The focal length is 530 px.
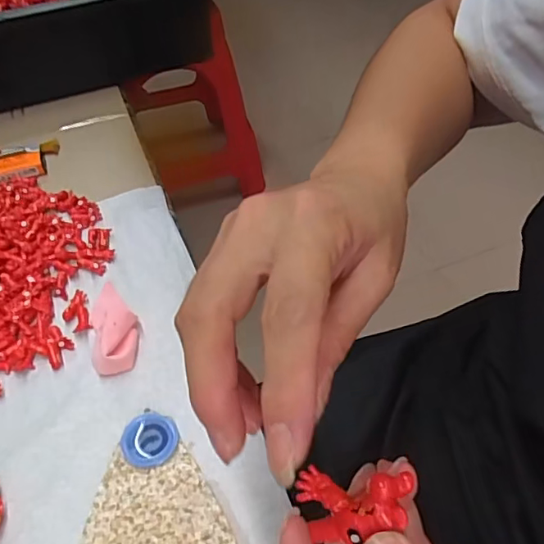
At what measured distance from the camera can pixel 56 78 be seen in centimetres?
50.7

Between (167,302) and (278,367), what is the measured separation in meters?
0.225

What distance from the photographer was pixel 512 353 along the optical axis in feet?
0.928

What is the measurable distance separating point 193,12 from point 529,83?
0.335m

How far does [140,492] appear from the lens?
0.890ft

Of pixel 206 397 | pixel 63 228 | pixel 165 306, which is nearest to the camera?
pixel 206 397

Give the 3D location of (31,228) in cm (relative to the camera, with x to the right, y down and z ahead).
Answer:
(-17.8, -3.2, 39.1)

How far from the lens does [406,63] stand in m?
0.311

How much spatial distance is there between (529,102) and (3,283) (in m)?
0.349

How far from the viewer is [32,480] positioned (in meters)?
0.283

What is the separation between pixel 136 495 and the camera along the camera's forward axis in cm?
27.0

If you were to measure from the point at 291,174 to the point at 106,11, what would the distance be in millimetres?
1266

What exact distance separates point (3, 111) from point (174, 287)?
0.966 ft

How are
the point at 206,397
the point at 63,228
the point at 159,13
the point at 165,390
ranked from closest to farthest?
the point at 206,397
the point at 165,390
the point at 63,228
the point at 159,13

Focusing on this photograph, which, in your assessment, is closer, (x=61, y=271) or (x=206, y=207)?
(x=61, y=271)

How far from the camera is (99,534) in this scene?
0.259m

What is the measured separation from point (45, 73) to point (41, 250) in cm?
21.3

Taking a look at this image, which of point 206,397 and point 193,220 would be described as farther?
point 193,220

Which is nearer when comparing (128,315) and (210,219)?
(128,315)

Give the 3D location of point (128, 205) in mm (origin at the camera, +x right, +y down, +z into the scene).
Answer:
(-113, -52, 413)

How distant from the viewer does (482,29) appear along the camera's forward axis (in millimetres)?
300

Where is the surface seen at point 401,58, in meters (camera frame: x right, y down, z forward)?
(0.078, -0.128, 0.317)

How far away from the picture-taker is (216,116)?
5.577 ft
